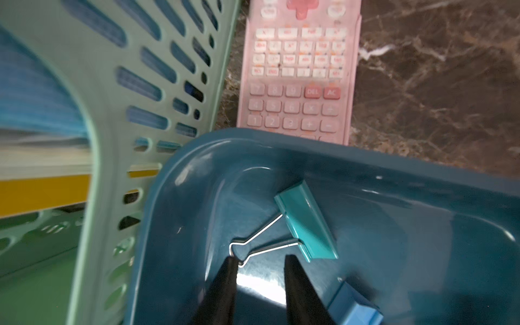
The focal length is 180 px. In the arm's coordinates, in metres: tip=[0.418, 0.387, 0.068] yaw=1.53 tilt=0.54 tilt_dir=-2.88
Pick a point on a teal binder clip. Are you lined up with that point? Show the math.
Teal binder clip: pixel (306, 222)
Spot straight below the gripper: (270, 234)
Gap right in the image ≈ 0.027 m
Gap up in the image ≈ 0.013 m
Image right, in the arm's axes = (cos(yaw), sin(yaw)) = (cos(1.53), sin(1.53)) = (0.041, 0.999)
Image up, in the arm's axes = (-sin(yaw), cos(yaw)) = (-0.999, 0.041)
Move = gap right × image right + gap up × image up = 0.027 × (0.041, 0.999) + 0.013 × (-0.999, 0.041) = (-0.012, 0.028) m
New position = tip + move = (0.418, 0.387) + (-0.012, 0.028) = (0.406, 0.415) m
Distance to move = √((-0.012)² + 0.028²) = 0.030 m
Lined up (within 0.02 m)? 0.030 ≥ 0.02, so no
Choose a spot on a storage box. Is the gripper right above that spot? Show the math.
Storage box: pixel (197, 157)
Spot straight below the gripper: (270, 234)
Gap right in the image ≈ -0.032 m
Gap up in the image ≈ 0.053 m
Image right, in the arm's axes = (cos(yaw), sin(yaw)) = (cos(1.53), sin(1.53)) = (0.041, 0.999)
Image up, in the arm's axes = (-sin(yaw), cos(yaw)) = (-0.999, 0.041)
Move = gap right × image right + gap up × image up = -0.032 × (0.041, 0.999) + 0.053 × (-0.999, 0.041) = (-0.054, -0.030) m
New position = tip + move = (0.418, 0.387) + (-0.054, -0.030) = (0.364, 0.357) m
Distance to move = √((-0.054)² + (-0.030)²) = 0.062 m
Lined up (within 0.02 m)? 0.062 ≥ 0.02, so no
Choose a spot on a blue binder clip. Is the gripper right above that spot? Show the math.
Blue binder clip: pixel (354, 306)
Spot straight below the gripper: (270, 234)
Gap right in the image ≈ 0.059 m
Gap up in the image ≈ -0.038 m
Image right, in the arm's axes = (cos(yaw), sin(yaw)) = (cos(1.53), sin(1.53)) = (0.041, 0.999)
Image up, in the arm's axes = (-sin(yaw), cos(yaw)) = (-0.999, 0.041)
Move = gap right × image right + gap up × image up = 0.059 × (0.041, 0.999) + (-0.038) × (-0.999, 0.041) = (0.040, 0.057) m
New position = tip + move = (0.418, 0.387) + (0.040, 0.057) = (0.458, 0.444) m
Distance to move = √(0.040² + 0.057²) = 0.070 m
Lined up (within 0.02 m)? 0.070 ≥ 0.02, so no
